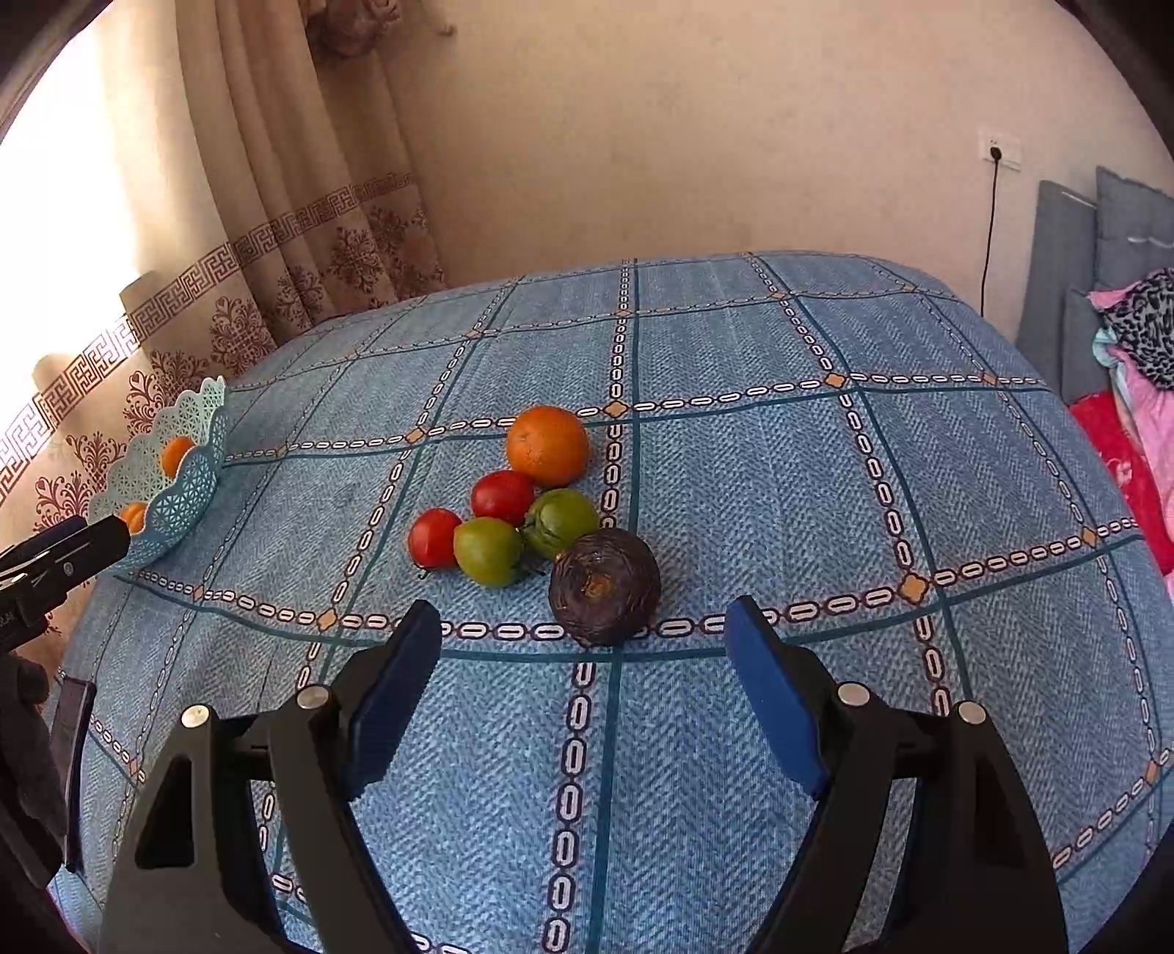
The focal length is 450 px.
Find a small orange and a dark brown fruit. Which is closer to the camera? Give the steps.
Small orange: pixel (548, 448), depth: about 19.9 cm
Dark brown fruit: pixel (605, 581), depth: about 15.1 cm
Depths: 15.1 < 19.9
Answer: dark brown fruit
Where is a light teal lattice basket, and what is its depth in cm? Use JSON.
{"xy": [210, 432], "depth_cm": 23.7}
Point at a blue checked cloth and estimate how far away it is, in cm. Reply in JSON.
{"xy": [813, 435], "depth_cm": 20.2}
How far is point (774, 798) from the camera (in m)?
0.104
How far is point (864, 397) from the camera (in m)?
0.208
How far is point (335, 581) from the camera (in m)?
0.200
